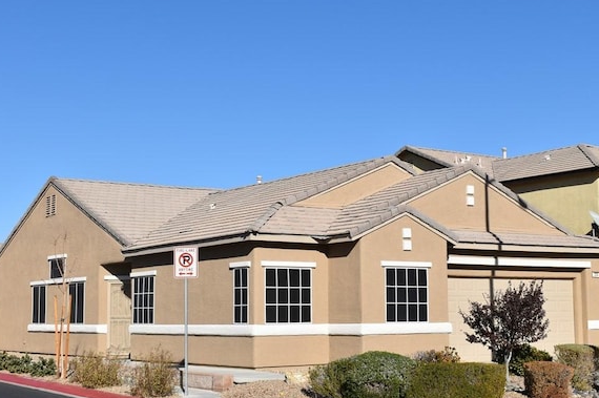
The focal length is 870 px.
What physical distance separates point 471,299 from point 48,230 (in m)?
16.1

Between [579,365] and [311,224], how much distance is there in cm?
774

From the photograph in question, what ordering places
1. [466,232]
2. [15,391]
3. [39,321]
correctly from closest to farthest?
[15,391] → [466,232] → [39,321]

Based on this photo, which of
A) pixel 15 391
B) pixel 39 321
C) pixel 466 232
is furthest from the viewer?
pixel 39 321

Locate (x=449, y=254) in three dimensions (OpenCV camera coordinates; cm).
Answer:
(414, 154, 2408)

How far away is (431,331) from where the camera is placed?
893 inches

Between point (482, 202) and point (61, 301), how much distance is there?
1479cm

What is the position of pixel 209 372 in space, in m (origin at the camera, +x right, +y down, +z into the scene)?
(-2.22, 4.28, 21.41)

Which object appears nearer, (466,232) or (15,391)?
(15,391)

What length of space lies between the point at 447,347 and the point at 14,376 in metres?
12.8

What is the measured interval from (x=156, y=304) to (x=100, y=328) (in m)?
3.13

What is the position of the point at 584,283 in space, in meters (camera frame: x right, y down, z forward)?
(8.71, 2.57, 26.63)

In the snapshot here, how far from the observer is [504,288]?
2520 cm

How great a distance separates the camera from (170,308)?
25381mm

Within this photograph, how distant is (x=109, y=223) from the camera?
28695 millimetres

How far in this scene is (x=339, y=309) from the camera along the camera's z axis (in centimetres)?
2254

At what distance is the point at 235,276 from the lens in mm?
22949

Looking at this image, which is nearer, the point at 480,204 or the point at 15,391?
the point at 15,391

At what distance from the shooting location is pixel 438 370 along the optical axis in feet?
56.1

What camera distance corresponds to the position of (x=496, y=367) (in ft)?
56.0

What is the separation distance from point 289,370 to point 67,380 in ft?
20.3

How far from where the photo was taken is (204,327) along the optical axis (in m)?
23.8

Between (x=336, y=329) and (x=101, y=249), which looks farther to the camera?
(x=101, y=249)
